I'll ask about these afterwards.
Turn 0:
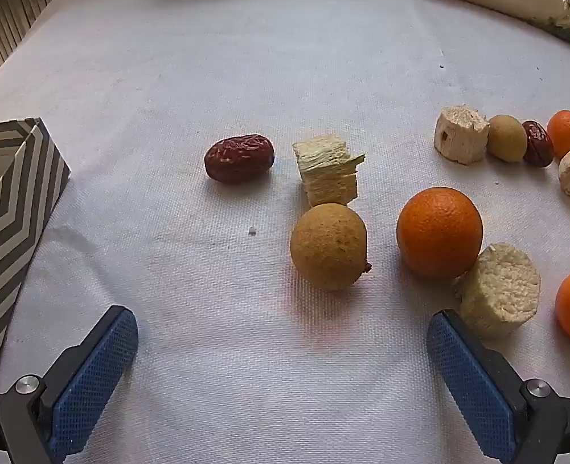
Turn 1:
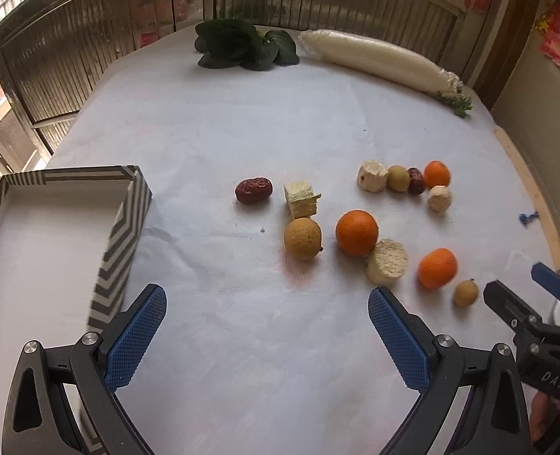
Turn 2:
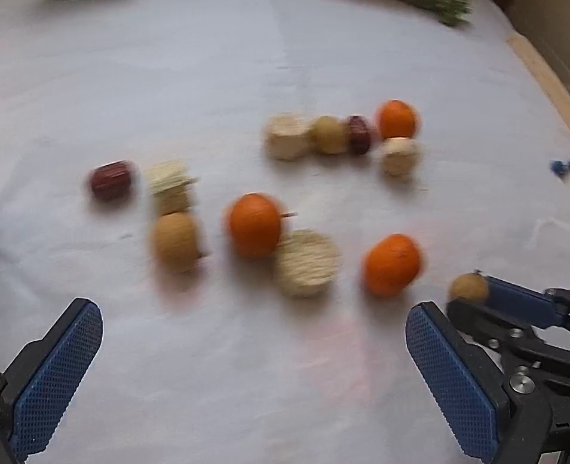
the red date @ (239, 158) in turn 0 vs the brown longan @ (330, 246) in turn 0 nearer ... The brown longan
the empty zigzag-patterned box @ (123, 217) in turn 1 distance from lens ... 140 mm
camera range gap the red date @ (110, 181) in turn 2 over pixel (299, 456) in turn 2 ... 30 mm
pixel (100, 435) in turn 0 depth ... 90 mm
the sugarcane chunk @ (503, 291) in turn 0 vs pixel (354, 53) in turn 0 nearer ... The sugarcane chunk @ (503, 291) in turn 0
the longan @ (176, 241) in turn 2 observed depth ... 165 mm
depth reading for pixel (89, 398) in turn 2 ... 142 mm
